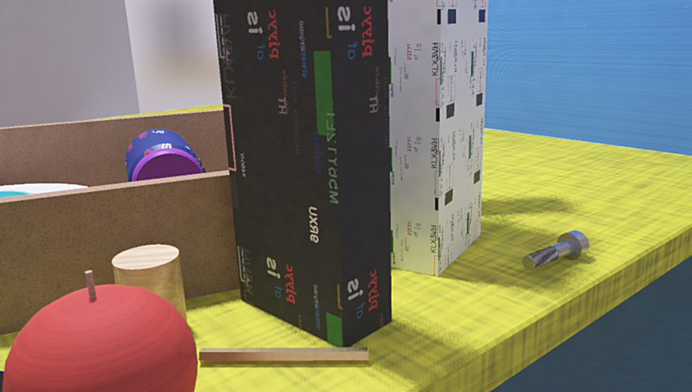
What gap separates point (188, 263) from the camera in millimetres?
351

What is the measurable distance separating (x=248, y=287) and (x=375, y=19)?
0.559 ft

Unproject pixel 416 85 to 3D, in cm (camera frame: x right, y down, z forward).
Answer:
(4.2, -6.6, 34.7)

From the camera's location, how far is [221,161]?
635 mm

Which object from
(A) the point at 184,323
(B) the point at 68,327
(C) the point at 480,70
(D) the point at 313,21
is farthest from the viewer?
(C) the point at 480,70

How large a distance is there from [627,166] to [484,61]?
12.48 inches

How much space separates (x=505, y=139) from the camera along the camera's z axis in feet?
2.611

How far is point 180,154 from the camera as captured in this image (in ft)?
1.565

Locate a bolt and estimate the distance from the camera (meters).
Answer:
(564, 248), 0.381 meters

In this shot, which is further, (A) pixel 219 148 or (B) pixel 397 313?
(A) pixel 219 148

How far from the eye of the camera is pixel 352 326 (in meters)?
0.295

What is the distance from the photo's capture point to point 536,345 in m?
0.326

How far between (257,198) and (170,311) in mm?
102

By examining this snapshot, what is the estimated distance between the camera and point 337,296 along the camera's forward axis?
287mm

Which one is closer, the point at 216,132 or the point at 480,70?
the point at 480,70

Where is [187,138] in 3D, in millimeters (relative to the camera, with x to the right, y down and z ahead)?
(-169, -61, 615)

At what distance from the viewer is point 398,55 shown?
34.7cm

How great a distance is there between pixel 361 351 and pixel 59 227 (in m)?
0.180
